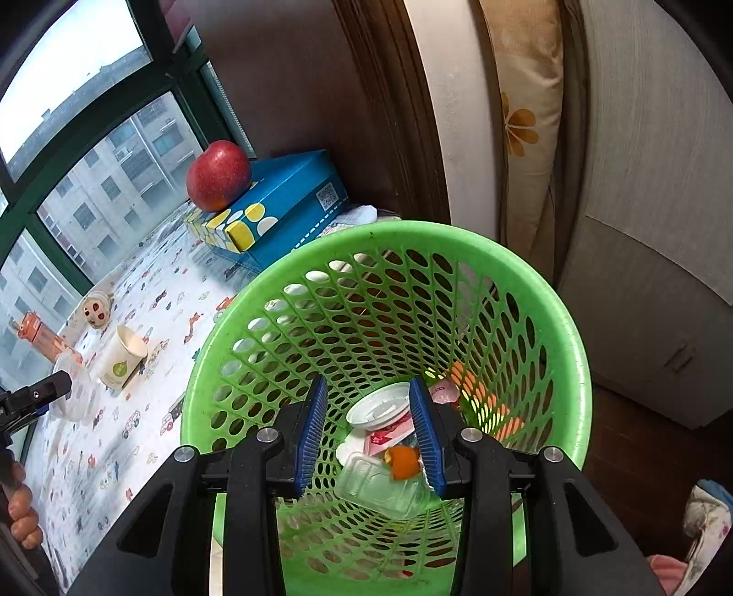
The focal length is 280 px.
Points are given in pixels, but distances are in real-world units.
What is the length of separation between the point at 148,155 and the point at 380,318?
88.2cm

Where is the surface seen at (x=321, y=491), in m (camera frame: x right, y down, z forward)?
(-0.047, 0.188, 0.253)

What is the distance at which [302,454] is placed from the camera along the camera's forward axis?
7.4 centimetres

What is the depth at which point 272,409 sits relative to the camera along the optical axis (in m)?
0.25

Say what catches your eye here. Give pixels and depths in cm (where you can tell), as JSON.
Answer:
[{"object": "white lid", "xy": [378, 406], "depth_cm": 36.8}, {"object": "clear plastic tray", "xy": [378, 486]}, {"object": "green basket", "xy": [568, 339], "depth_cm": 12.7}]

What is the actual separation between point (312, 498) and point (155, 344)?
1.058ft

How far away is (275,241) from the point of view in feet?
0.98

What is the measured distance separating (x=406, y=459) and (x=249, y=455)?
0.25m

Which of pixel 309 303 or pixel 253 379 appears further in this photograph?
pixel 309 303

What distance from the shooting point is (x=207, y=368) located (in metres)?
0.20

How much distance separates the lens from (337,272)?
25.7 centimetres

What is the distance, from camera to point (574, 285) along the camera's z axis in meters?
0.46

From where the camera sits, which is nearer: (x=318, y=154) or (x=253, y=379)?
(x=253, y=379)

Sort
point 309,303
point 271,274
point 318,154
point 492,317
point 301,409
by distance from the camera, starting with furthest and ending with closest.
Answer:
point 318,154
point 309,303
point 271,274
point 492,317
point 301,409

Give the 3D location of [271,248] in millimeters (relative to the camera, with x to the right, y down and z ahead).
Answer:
(-106, -72, 299)

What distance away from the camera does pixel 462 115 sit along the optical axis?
1.169 feet

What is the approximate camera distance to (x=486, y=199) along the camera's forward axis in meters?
0.55

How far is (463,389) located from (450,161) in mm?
333
